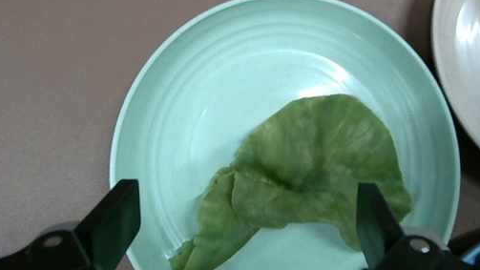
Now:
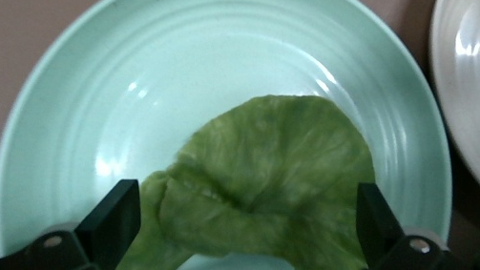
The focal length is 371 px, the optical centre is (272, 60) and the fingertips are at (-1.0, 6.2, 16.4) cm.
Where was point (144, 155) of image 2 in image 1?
[212, 155]
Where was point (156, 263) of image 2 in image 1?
[233, 237]
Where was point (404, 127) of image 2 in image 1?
[416, 112]
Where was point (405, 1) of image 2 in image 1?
[408, 3]
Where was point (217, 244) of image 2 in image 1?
[279, 218]
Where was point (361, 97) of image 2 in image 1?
[378, 91]
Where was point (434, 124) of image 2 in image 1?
[441, 107]
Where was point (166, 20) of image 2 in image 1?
[215, 46]
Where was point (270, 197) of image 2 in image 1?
[314, 178]
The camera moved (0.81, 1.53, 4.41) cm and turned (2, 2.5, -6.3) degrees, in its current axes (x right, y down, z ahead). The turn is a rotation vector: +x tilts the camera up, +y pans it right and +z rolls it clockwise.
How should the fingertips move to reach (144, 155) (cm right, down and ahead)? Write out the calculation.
Same point in image 1: (212, 155)
Lens distortion: small
Corrected for the turn = (212, 155) rotated by (-2, -2.5, 6.3) degrees = (184, 162)
Parallax in x = 184 - 144 = 40 px
Pixels from centre = 184 - 272 = -88 px
Depth = (focal length * move right - pixels from centre * move ahead) / parallax = (371 * 0.81 - (-88) * 4.41) / 40 = (300.51 - (-388.08)) / 40 = 688.59 / 40 = 17.2 cm
Right of the camera = (x - centre x) * depth / focal length = (144 - 272) * 17.2 / 371 = -5.9 cm
Down from the camera = (y - centre y) * depth / focal length = (155 - 60) * 17.2 / 371 = 4.4 cm
Offset = (right, down, depth) - fingertips = (-5.9, 4.4, 17.2) - (-1.0, 6.2, 16.4) = (-4.9, -1.8, 0.8) cm
Is that point where the fingertips would close? maybe
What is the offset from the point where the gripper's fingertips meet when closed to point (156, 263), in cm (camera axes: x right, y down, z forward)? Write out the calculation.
Same point in image 1: (233, 237)
Lens distortion: small
Corrected for the turn = (233, 237) rotated by (-2, -2.5, 6.3) degrees = (195, 248)
Parallax in x = 195 - 156 = 39 px
Pixels from centre = 195 - 272 = -77 px
Depth = (focal length * move right - pixels from centre * move ahead) / parallax = (371 * 0.81 - (-77) * 4.41) / 39 = (300.51 - (-339.57)) / 39 = 640.08 / 39 = 16.4 cm
Right of the camera = (x - centre x) * depth / focal length = (156 - 272) * 16.4 / 371 = -5.1 cm
Down from the camera = (y - centre y) * depth / focal length = (263 - 60) * 16.4 / 371 = 9.0 cm
Offset = (right, down, depth) - fingertips = (-5.1, 9.0, 16.4) - (-1.0, 6.2, 16.4) = (-4.1, 2.8, 0.0) cm
Is that point where the fingertips would close? no
